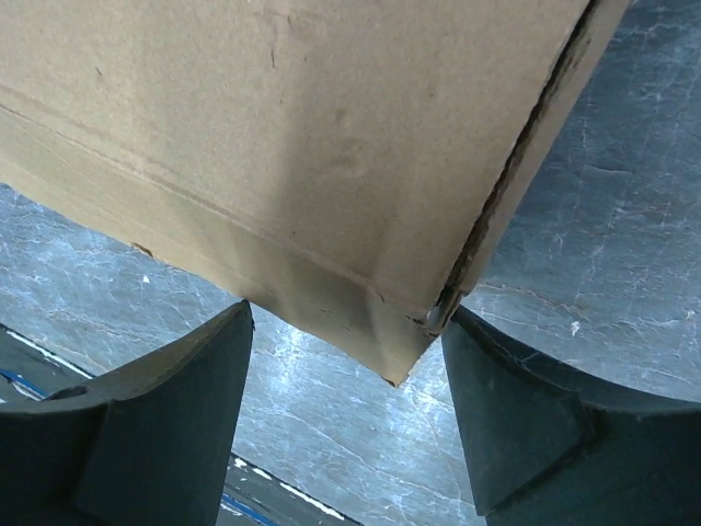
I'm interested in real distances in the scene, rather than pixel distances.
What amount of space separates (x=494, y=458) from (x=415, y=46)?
87 millimetres

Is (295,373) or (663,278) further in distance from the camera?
(295,373)

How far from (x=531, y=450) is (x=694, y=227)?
9.2 cm

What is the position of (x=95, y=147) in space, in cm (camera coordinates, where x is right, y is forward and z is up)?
(-6.4, 10.7, 2.9)

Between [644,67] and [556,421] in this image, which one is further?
[644,67]

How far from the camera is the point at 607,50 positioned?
110 millimetres

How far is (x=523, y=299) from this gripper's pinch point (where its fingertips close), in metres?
0.064

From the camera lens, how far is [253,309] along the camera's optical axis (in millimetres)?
211

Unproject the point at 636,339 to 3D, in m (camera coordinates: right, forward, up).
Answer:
(0.098, 0.145, -0.026)

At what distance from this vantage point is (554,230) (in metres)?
0.137

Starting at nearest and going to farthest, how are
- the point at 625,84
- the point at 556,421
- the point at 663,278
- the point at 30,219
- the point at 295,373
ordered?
the point at 556,421 < the point at 625,84 < the point at 663,278 < the point at 295,373 < the point at 30,219

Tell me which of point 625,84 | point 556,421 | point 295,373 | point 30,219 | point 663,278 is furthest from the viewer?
point 30,219

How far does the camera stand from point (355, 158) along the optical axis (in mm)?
84

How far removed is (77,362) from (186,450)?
0.925ft

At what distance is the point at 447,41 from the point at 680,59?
0.077 m

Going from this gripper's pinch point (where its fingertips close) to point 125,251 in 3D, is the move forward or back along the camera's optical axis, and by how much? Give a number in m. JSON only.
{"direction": "forward", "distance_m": 0.076}

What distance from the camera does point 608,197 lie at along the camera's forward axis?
0.127 metres

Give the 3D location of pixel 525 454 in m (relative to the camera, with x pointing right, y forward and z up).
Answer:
(0.033, 0.080, -0.036)

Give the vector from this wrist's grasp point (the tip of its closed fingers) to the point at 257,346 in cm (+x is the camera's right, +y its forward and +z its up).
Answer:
(-4.7, 7.5, -2.6)

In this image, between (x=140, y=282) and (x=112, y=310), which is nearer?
(x=140, y=282)

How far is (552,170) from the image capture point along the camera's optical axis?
12.9 cm

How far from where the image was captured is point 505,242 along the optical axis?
146 millimetres

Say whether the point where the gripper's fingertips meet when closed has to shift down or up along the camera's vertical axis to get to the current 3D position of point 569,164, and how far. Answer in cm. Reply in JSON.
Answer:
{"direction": "up", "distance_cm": 4.6}

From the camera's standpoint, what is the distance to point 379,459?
234 mm

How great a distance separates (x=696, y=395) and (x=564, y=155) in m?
0.099

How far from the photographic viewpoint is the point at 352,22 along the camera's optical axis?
0.072 metres

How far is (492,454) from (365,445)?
0.484 ft
